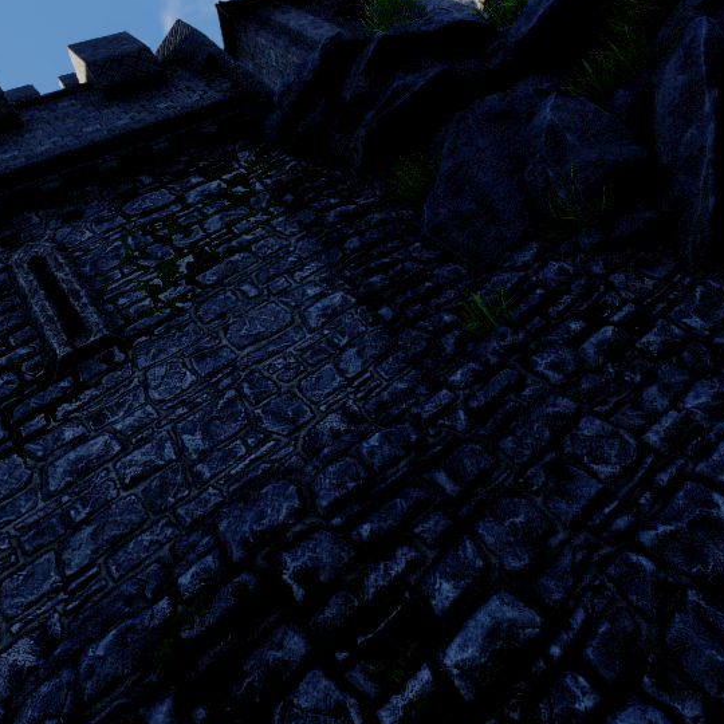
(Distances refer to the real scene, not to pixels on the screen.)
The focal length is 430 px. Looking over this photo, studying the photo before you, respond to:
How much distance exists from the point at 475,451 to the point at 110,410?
4163 mm

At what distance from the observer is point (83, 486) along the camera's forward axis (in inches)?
172

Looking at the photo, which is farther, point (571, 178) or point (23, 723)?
point (571, 178)

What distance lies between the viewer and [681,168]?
5.84m

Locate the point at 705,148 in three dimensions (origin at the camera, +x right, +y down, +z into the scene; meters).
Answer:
(4.17, -2.60, 5.58)

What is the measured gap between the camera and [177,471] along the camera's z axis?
451 cm

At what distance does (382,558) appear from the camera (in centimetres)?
370

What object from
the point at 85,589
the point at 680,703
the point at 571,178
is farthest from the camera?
the point at 571,178

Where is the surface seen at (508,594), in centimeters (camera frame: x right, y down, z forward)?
(114, 183, 342)

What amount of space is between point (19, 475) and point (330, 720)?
3.98 m

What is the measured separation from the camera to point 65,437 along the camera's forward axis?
184 inches

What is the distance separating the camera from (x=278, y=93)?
817cm

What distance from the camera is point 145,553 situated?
401 centimetres

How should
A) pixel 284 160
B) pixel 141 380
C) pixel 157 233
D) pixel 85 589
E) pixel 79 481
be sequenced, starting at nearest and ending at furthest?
1. pixel 85 589
2. pixel 79 481
3. pixel 141 380
4. pixel 157 233
5. pixel 284 160

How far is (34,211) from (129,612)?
22.6 feet

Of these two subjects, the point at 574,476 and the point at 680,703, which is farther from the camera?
the point at 574,476

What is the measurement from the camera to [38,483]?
14.3 feet

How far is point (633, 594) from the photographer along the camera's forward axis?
352cm

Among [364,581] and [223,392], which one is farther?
[223,392]

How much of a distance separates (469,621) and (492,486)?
4.12 feet

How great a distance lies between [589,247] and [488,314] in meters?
1.79

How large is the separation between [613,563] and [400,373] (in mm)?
2811

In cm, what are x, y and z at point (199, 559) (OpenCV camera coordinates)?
(-152, 184, 385)
